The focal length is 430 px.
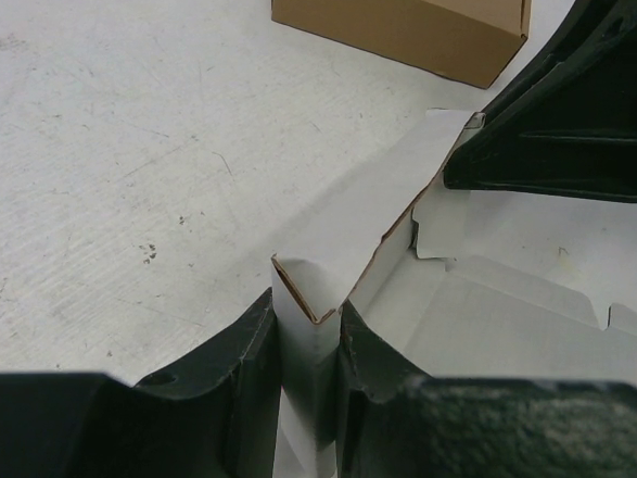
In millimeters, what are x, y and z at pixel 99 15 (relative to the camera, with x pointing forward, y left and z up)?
(298, 152, 154)

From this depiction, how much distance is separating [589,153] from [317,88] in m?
0.19

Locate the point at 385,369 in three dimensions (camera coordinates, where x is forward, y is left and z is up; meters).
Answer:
(0.081, -0.013, -0.025)

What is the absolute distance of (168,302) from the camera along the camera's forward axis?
22.5cm

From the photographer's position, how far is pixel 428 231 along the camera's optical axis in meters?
0.23

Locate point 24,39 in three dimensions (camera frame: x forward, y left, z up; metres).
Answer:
(0.278, 0.190, 0.128)

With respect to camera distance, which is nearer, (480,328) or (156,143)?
(480,328)

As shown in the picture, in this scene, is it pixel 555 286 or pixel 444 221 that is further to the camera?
pixel 555 286

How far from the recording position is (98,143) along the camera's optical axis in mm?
256

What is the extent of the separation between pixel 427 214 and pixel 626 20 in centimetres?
11.1

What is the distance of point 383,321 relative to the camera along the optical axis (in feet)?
0.73

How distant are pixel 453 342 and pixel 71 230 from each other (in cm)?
21.5

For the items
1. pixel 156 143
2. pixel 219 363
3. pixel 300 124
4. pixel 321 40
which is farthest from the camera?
pixel 321 40

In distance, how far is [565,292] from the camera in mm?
272

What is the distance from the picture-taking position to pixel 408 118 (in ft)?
1.02

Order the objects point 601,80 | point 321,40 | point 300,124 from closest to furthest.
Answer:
1. point 601,80
2. point 300,124
3. point 321,40

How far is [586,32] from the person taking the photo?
18.5cm

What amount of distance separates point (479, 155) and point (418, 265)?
83 millimetres

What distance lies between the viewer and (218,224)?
24.9 centimetres

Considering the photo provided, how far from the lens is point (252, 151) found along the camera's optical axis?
275mm

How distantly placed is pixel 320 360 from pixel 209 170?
20.1cm

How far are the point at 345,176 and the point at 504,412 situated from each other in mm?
255

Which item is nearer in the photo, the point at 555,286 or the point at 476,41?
the point at 555,286
